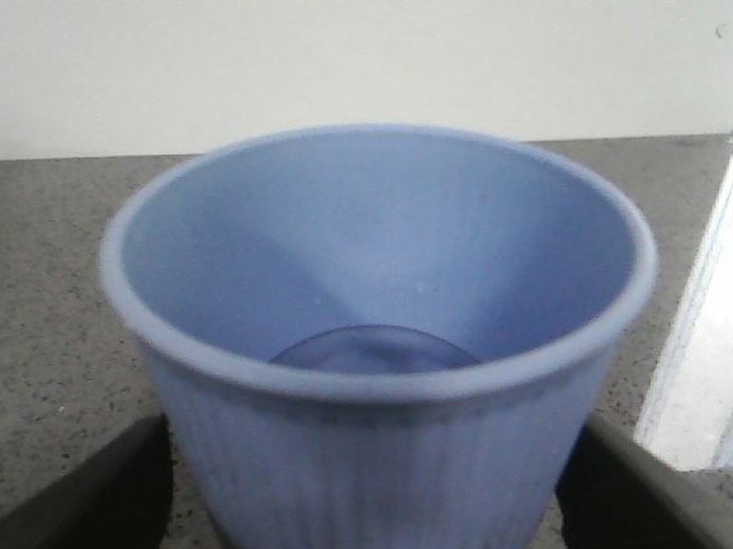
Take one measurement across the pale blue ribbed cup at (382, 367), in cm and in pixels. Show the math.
Actual size ≈ 5.9 cm
Endpoints: (150, 367), (606, 367)
Size in pixels = 606 − 150 = 456 px
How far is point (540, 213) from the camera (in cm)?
11.3
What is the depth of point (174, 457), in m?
0.194
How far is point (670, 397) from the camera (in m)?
0.218
